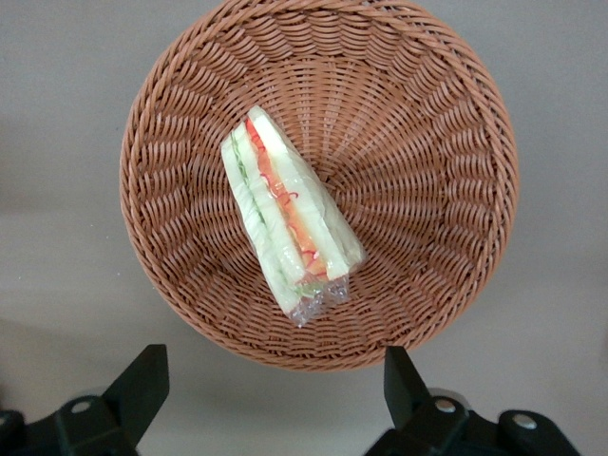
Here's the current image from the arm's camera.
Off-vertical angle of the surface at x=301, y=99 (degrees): 90
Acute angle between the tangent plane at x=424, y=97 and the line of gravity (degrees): 27
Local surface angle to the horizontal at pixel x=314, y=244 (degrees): 42
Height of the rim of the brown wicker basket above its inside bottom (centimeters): 4
